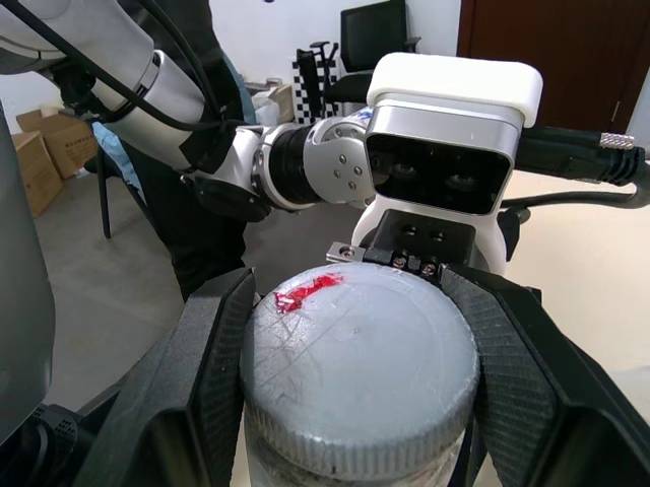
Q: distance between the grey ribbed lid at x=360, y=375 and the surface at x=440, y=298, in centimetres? Approx. 2.7cm
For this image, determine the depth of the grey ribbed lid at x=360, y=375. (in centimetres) Approx. 7.2cm
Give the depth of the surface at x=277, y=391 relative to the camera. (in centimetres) Approx. 7.1cm
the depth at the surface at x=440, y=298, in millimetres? Approx. 86mm
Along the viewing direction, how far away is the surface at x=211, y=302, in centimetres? Approx. 7.5cm
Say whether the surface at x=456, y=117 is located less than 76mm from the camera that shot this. No
